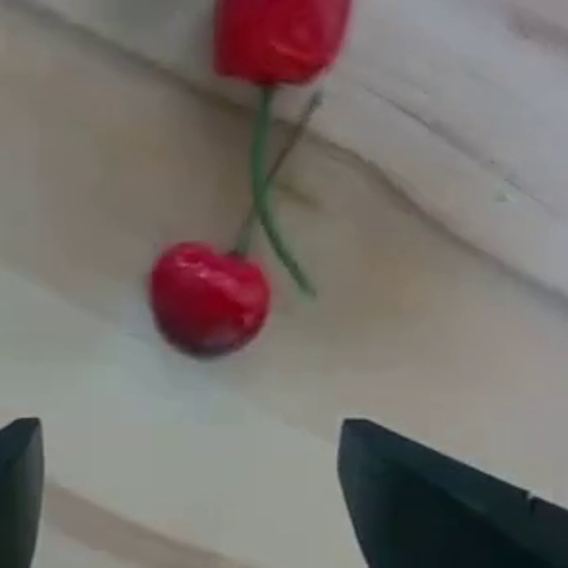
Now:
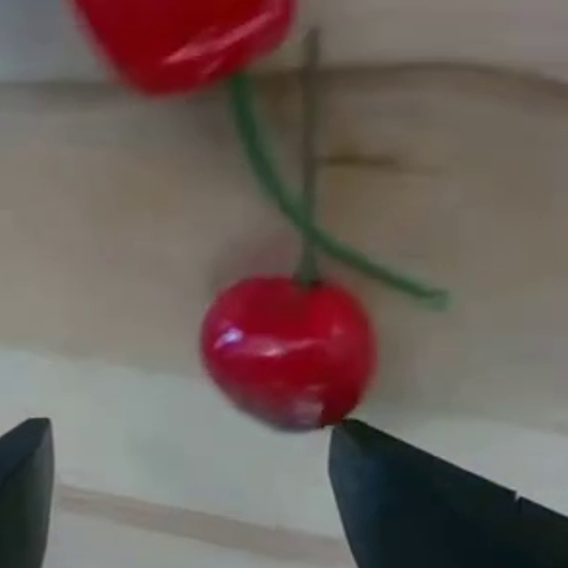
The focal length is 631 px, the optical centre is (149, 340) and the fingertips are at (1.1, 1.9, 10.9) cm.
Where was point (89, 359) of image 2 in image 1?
[27, 273]
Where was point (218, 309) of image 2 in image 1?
[177, 251]
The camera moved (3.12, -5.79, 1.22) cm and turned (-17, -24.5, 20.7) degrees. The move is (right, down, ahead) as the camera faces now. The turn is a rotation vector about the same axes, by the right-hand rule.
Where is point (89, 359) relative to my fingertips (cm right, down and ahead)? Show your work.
In image 1: (27, 273)
Lens distortion: small
With the camera's turn undone = (27, 273) rotated by (17, 24.5, -20.7) degrees = (244, 74)
Disparity in y = 74 - 359 = -285 px
Pixels from centre = 74 - 340 = -266 px
Depth = (focal length * move down - pixels from centre * move ahead) / disparity = (631 * (-5.79) - (-266) * 1.22) / (-285) = (-3653.49 - (-324.52)) / (-285) = -3328.97 / (-285) = 11.7 cm
Right of the camera = (x - centre x) * depth / focal length = (89 - 149) * 11.7 / 631 = -1.1 cm
Down from the camera = (y - centre y) * depth / focal length = (359 - 340) * 11.7 / 631 = 0.4 cm
From the fingertips = (right, down, depth) - fingertips = (-1.1, 0.4, 11.7) - (1.1, 1.9, 10.9) = (-2.2, -1.5, 0.8) cm
Would closing now pinch that exact spot? maybe
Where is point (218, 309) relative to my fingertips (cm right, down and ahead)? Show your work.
In image 1: (177, 251)
Lens distortion: small
With the camera's turn undone = (177, 251) rotated by (17, 24.5, -20.7) degrees = (402, -37)
Disparity in y = -37 - 309 = -346 px
Pixels from centre = -37 - 340 = -377 px
Depth = (focal length * move down - pixels from centre * move ahead) / disparity = (631 * (-5.79) - (-377) * 1.22) / (-346) = (-3653.49 - (-459.94)) / (-346) = -3193.55 / (-346) = 9.2 cm
Right of the camera = (x - centre x) * depth / focal length = (218 - 149) * 9.2 / 631 = 1.0 cm
Down from the camera = (y - centre y) * depth / focal length = (309 - 340) * 9.2 / 631 = -0.5 cm
From the fingertips = (right, down, depth) - fingertips = (1.0, -0.5, 9.2) - (1.1, 1.9, 10.9) = (-0.1, -2.4, -1.7) cm
Would closing now pinch that exact spot? no
